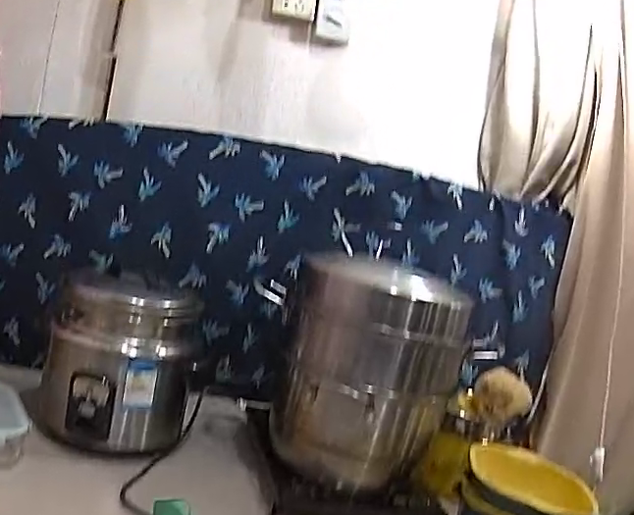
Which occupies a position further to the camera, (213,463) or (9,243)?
(9,243)

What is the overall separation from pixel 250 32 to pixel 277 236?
0.44m

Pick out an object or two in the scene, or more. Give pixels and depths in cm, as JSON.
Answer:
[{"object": "steel steamer pot", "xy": [375, 365], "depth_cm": 80.9}, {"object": "rice cooker", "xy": [119, 375], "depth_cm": 82.2}]

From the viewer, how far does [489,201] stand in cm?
122.0

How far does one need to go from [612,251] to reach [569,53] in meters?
0.43

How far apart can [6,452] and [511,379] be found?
85.3 centimetres

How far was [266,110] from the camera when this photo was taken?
1227mm

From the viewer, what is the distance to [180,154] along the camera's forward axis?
1.08 m

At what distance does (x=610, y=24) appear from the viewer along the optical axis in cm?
108.3

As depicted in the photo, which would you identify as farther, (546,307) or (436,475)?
(546,307)

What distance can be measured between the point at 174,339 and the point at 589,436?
83.8 cm

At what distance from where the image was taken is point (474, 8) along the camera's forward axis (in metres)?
1.30

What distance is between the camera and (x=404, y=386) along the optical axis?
0.82 metres

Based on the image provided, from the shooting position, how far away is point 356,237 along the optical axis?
3.863 ft

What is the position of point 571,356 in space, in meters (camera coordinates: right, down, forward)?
(0.515, 0.167, 1.121)

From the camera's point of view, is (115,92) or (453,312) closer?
(453,312)

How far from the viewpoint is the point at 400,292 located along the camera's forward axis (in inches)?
31.28

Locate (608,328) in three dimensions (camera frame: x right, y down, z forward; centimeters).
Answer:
(57.9, 10.4, 108.3)
